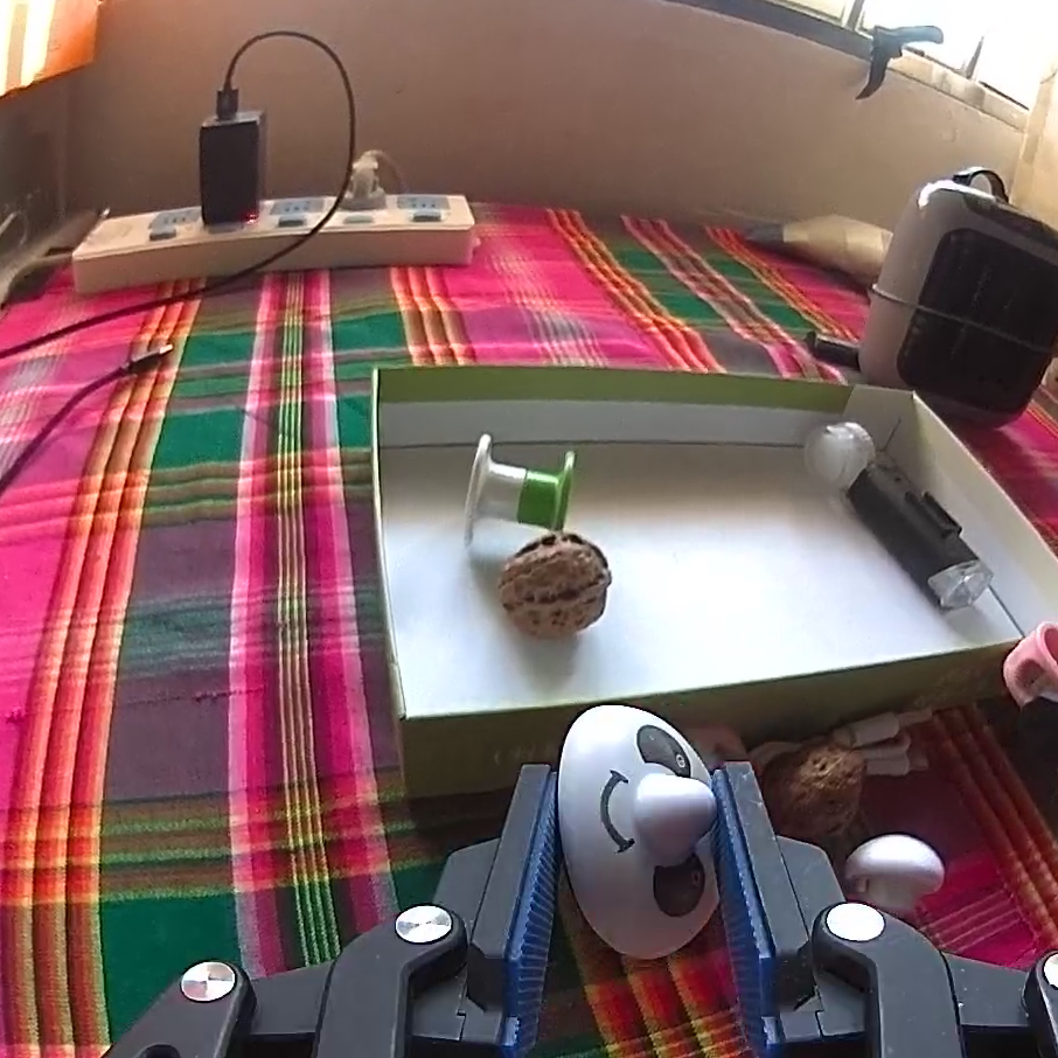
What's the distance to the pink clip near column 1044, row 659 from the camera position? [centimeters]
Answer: Approx. 18.0 cm
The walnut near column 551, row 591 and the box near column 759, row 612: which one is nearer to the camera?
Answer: The walnut
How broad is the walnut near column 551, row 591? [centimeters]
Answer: Approx. 3.1 cm
